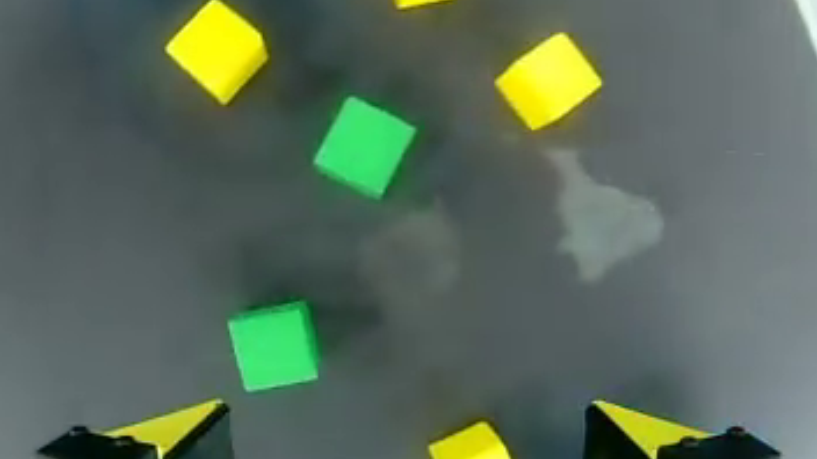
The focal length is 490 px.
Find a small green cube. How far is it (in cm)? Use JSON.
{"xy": [367, 140], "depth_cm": 18.6}
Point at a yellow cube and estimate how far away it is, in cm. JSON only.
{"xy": [217, 47], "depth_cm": 17.6}
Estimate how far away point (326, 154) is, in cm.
18.4
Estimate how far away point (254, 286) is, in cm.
20.6
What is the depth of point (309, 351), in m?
0.18
